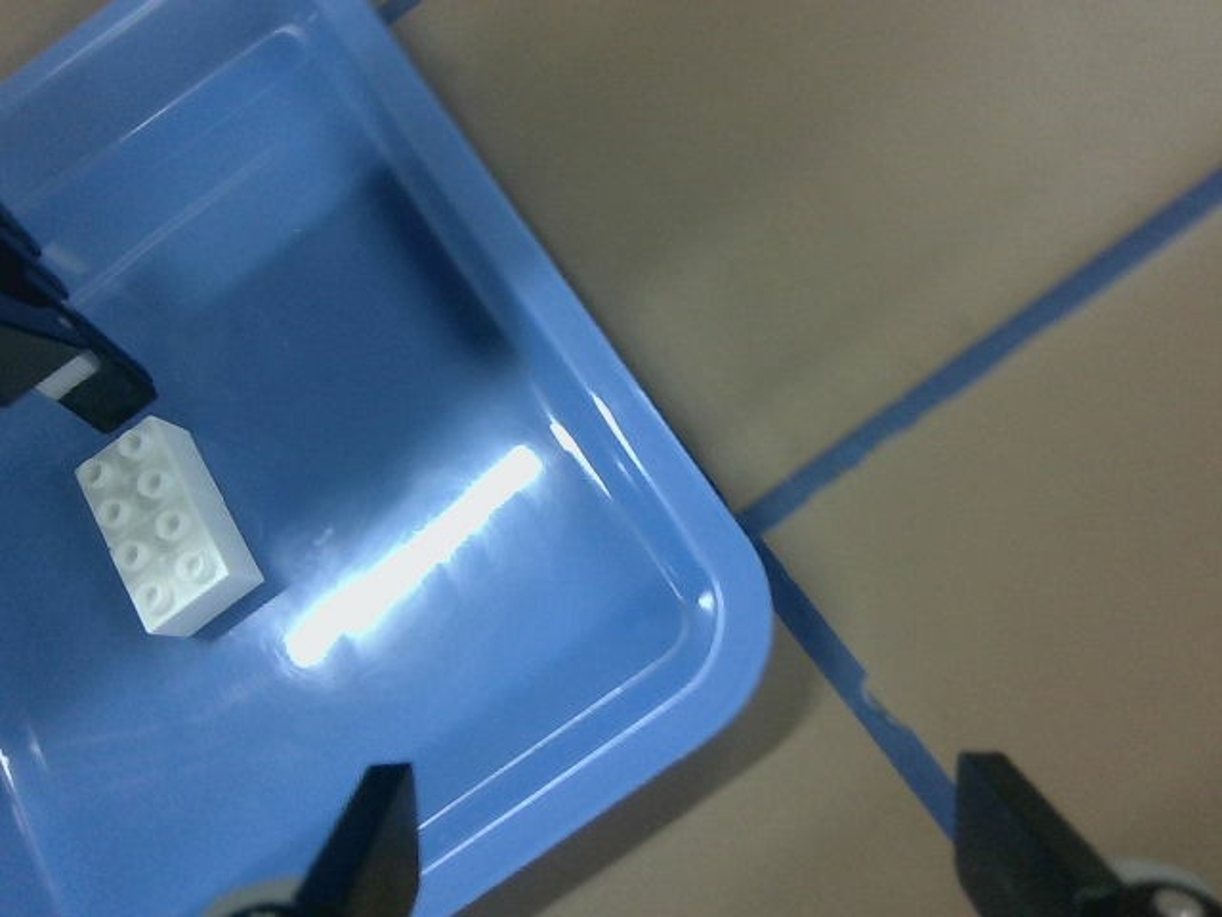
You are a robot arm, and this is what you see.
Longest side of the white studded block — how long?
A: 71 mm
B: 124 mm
A
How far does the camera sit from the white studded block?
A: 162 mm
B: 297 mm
B
